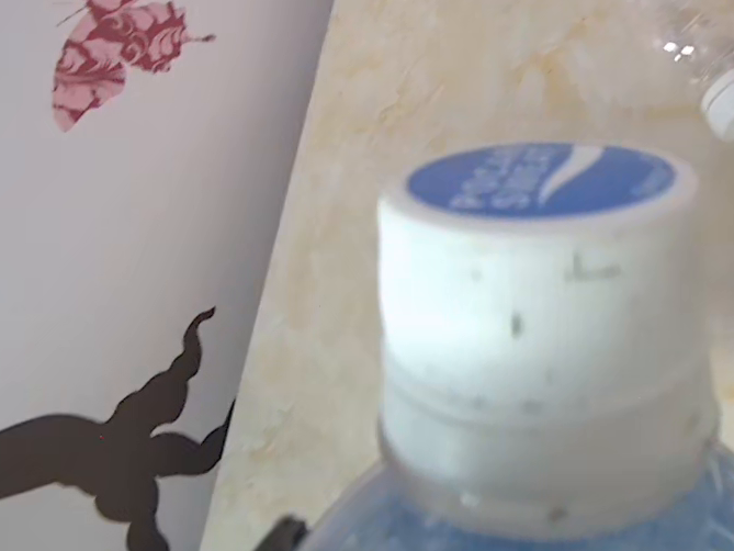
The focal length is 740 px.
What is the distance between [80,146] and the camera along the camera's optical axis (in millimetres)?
677

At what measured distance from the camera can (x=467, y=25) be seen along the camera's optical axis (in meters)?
0.518

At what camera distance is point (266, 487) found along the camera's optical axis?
0.633m

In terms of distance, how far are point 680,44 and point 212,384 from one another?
0.543 m

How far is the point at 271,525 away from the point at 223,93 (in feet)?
1.156

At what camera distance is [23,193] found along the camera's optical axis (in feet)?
2.177

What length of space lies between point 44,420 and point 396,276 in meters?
0.681

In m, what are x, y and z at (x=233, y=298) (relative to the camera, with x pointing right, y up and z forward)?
(-0.115, -0.013, 0.762)

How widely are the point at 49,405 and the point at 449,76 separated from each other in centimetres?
41.1

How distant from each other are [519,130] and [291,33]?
14.46 inches

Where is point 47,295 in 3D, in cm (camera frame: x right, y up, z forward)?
(-24.1, -0.7, 68.5)

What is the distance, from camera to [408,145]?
1.813 feet

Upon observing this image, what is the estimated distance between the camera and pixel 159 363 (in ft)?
2.418

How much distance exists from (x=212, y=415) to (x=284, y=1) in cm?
37.2

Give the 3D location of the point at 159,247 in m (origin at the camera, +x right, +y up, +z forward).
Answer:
(-0.171, 0.030, 0.721)

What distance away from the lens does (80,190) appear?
2.239 feet

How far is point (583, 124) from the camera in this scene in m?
0.409

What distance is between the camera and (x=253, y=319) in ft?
2.542
